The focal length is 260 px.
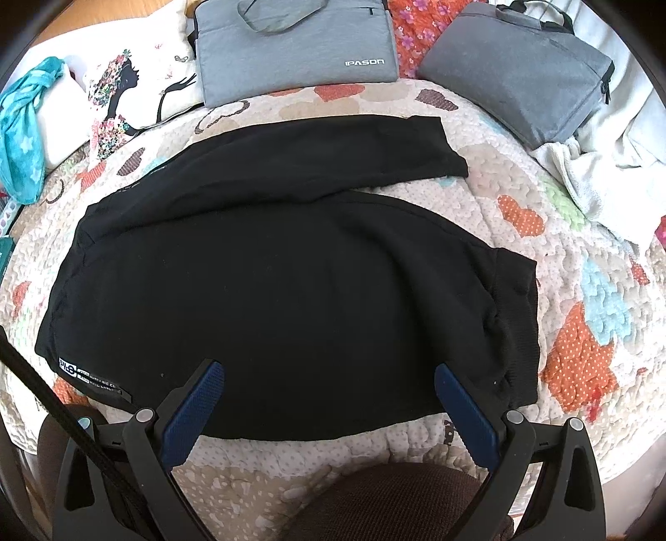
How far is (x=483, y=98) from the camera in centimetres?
27.2

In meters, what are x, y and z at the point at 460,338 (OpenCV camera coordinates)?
(0.072, 0.029, 0.126)

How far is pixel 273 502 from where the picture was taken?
0.10 m

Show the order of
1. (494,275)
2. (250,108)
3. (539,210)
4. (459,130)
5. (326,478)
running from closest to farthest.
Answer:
(326,478), (494,275), (539,210), (459,130), (250,108)

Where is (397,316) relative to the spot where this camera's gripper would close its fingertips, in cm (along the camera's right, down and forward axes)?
(3.8, -2.0, 1.4)

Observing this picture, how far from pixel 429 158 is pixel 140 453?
29.2 cm

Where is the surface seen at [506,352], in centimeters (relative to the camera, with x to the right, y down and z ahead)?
(10.4, 3.8, 12.0)

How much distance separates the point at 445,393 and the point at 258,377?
100mm

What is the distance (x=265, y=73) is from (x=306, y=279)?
0.44 metres

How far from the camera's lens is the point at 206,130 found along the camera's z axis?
1.057ft

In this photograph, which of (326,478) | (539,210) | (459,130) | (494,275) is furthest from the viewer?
(459,130)

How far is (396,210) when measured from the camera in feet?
0.58

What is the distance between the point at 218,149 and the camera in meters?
0.24

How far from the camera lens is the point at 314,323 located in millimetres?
149

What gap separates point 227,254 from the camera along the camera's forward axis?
18.0 cm

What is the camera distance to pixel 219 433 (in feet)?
0.41

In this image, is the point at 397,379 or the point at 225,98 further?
the point at 225,98

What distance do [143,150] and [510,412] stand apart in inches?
23.59

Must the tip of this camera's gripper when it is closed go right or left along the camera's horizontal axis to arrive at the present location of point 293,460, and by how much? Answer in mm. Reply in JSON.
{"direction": "left", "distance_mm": 21}

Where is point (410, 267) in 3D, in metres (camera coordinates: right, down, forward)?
(0.048, -0.011, 0.149)

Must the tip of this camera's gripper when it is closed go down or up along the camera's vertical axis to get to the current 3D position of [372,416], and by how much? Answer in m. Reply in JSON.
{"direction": "down", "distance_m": 0.033}

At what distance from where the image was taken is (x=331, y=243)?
0.574ft

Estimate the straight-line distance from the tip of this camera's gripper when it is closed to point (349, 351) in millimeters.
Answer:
13

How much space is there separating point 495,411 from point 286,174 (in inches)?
8.64

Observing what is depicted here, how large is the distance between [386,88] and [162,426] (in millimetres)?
491

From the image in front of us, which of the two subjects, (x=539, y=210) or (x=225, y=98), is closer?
(x=539, y=210)
